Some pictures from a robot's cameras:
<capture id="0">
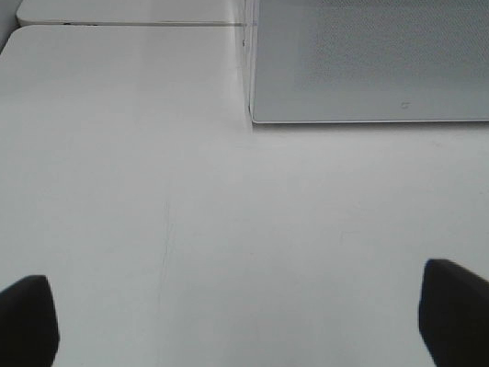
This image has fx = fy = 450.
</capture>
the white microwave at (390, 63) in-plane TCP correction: Right 15.8cm and up 2.7cm
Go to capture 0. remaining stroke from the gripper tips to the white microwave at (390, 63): 37.9cm
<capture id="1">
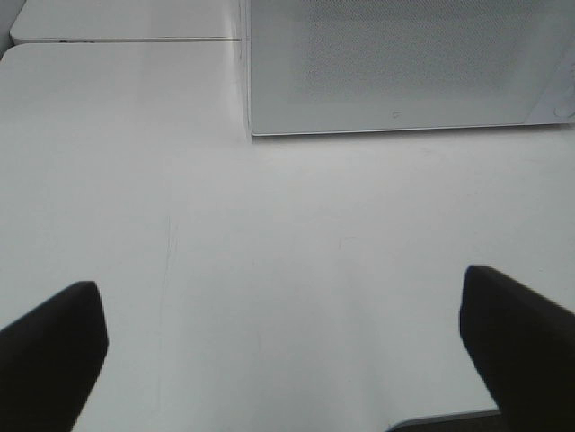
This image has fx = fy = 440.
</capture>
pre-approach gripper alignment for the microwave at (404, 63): Right 13.1cm and up 3.6cm
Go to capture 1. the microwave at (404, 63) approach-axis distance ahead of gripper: 38.6cm
